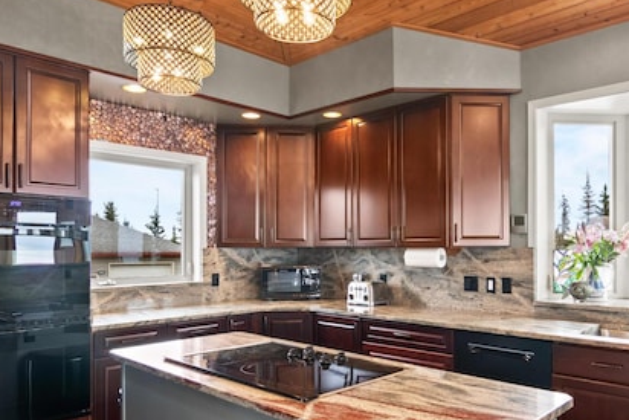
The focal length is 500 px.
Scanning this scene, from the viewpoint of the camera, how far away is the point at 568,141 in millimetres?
3358

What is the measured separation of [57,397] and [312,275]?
2054mm

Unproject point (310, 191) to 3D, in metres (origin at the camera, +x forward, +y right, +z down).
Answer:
(4.24, -0.02, -0.15)

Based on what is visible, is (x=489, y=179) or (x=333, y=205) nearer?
(x=489, y=179)

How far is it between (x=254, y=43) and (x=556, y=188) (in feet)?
7.75

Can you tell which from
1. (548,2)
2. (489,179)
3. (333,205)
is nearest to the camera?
(548,2)

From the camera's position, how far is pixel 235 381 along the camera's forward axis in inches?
67.2

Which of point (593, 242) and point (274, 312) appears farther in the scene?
point (274, 312)

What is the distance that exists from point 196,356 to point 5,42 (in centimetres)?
198

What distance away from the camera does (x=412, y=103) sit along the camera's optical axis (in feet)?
11.8

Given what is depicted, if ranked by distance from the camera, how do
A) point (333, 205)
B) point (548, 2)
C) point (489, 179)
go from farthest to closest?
point (333, 205)
point (489, 179)
point (548, 2)

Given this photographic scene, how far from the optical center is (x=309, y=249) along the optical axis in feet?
15.8

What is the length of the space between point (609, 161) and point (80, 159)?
3.36 meters

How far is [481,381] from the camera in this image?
168 centimetres

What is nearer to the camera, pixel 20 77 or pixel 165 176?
pixel 20 77

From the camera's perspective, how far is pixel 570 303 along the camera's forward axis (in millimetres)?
2976

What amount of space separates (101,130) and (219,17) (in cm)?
117

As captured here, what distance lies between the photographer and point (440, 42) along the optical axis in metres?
3.29

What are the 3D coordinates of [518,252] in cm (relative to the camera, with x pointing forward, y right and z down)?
(328, 139, 29)

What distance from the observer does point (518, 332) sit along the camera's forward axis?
8.68 ft

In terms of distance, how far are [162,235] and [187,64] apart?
225cm

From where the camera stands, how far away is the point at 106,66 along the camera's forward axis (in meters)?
3.15

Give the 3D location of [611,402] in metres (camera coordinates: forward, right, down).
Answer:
(2.30, 1.47, 0.95)
